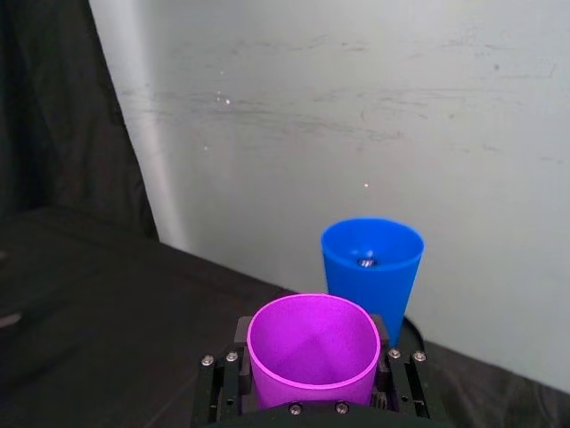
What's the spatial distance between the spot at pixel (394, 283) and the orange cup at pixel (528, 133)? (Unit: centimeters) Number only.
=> no orange cup in this image
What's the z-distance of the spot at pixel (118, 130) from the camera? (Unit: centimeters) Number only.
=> 82.0
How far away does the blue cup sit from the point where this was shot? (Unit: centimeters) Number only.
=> 19.1
